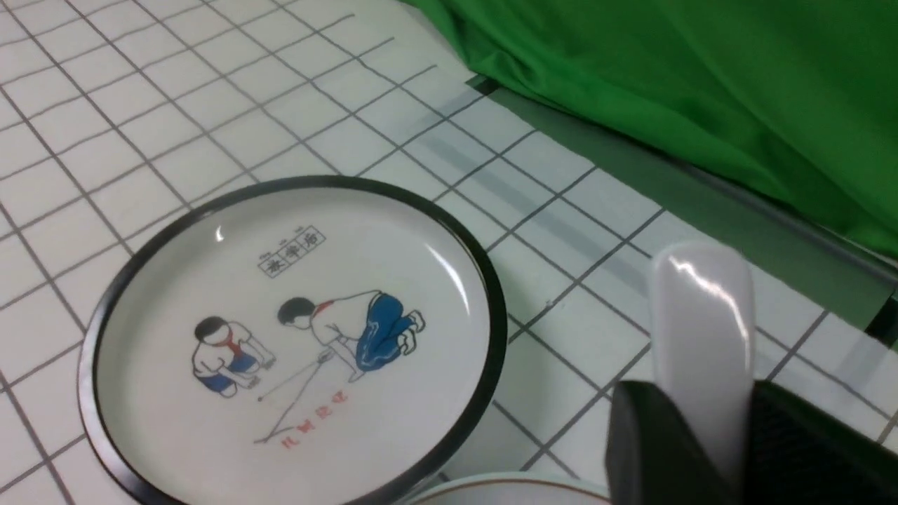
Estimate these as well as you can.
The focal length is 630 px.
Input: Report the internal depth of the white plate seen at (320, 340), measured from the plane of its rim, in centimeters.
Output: 1.7 centimeters.
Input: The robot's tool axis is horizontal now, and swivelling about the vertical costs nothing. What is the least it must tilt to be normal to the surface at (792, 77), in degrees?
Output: 13°.
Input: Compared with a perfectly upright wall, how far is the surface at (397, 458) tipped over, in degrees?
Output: 62°.
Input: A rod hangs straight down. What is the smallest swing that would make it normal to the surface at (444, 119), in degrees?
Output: 0°.
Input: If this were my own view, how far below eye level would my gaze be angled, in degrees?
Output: 51°.
